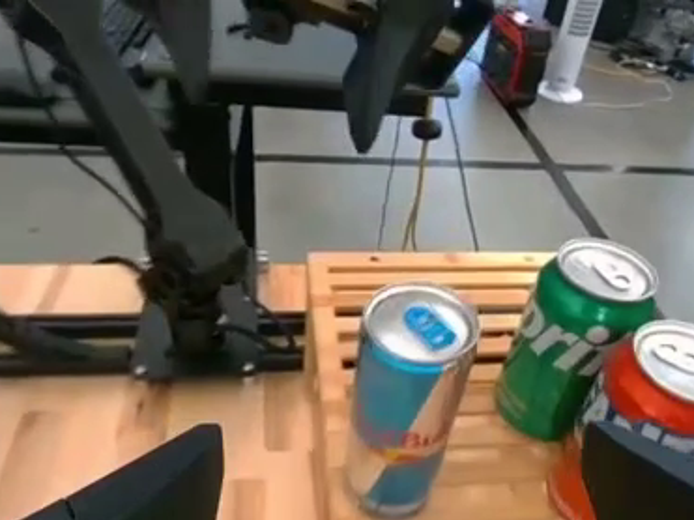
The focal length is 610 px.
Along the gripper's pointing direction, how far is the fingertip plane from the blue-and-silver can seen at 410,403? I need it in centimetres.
14.5 centimetres
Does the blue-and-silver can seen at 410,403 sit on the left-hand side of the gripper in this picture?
no
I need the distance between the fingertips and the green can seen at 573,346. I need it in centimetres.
24.3 centimetres
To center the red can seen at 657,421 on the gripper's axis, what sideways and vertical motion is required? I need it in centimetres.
right 12.6 centimetres, down 7.3 centimetres
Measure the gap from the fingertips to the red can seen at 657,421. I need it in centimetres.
20.4 centimetres
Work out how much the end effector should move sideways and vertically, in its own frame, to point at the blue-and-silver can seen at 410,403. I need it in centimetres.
right 1.5 centimetres, down 6.4 centimetres
